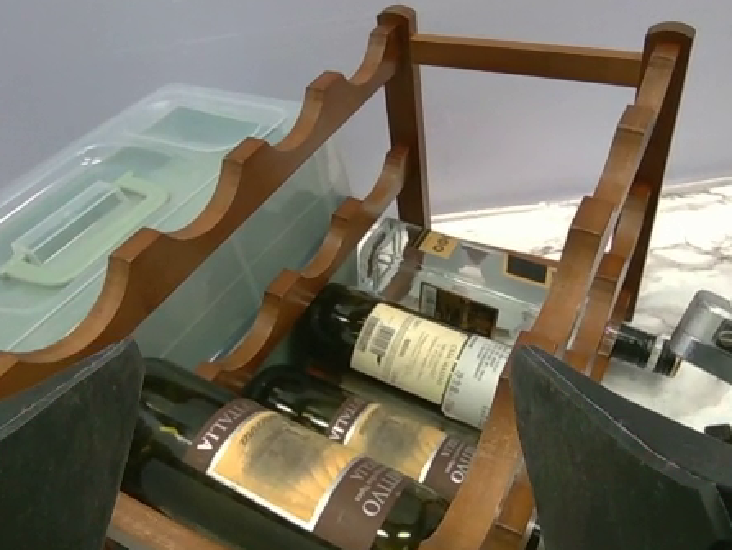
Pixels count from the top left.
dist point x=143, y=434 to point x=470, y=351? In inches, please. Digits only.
9.7
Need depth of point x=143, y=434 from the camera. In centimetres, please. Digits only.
32.9
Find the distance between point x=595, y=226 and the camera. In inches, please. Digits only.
11.6
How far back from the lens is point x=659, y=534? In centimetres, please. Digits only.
7.8
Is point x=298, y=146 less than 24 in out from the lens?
yes
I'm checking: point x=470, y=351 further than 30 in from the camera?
no
